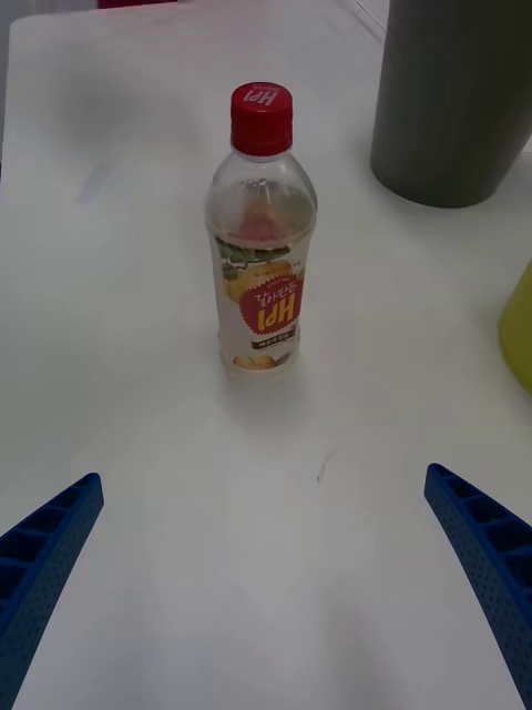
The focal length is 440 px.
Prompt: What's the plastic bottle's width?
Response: 6.1cm

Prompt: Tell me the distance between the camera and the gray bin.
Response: 38.7cm

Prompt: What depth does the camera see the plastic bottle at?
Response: 23.6cm

